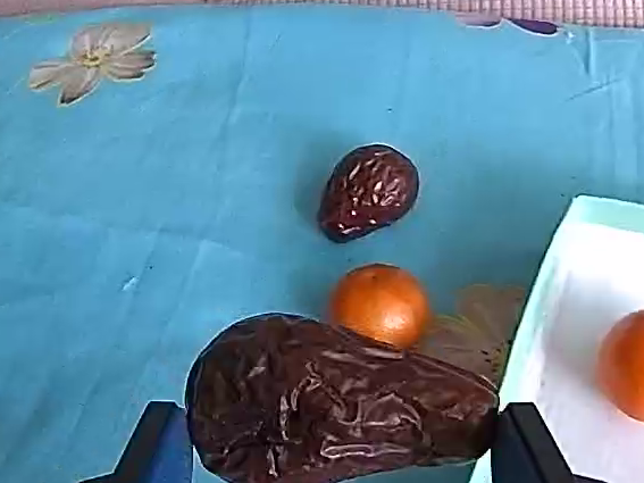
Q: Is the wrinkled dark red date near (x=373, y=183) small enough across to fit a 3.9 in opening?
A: Yes.
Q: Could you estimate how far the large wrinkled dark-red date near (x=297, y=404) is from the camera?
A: Roughly 4.5 in.
